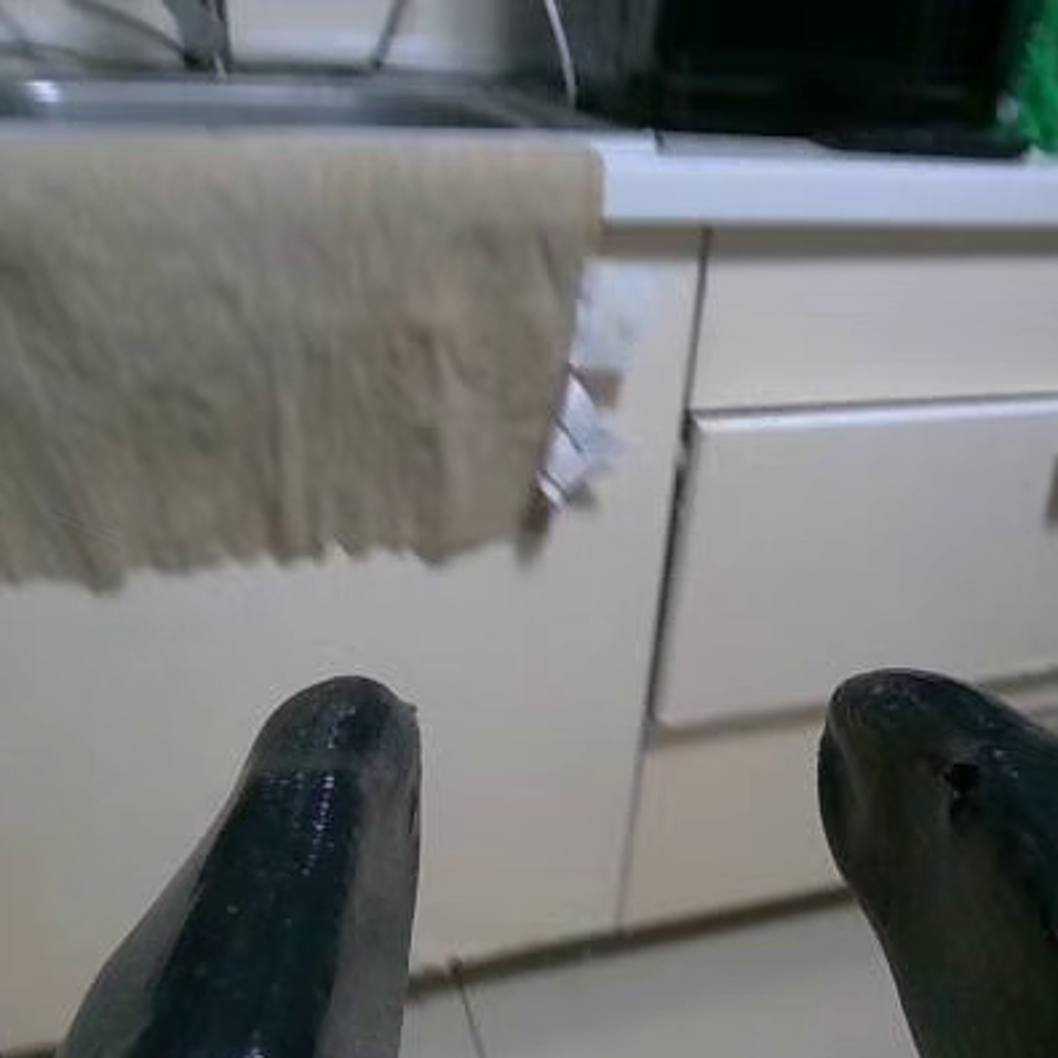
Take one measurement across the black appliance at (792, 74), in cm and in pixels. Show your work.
True span: about 34.1 cm
Endpoints: (581, 74), (1008, 74)
Span in the image = 1008 - 581 = 427 px
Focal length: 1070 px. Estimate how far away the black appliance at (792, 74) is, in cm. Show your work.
Distance = focal length * true span / span in the image = 1070 * 34.1 / 427 = 85.4 cm
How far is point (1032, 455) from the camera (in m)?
0.839
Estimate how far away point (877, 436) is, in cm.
79.4
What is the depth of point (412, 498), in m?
0.724
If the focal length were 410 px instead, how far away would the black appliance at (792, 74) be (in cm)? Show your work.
Distance = focal length * true span / span in the image = 410 * 34.1 / 427 = 32.7 cm
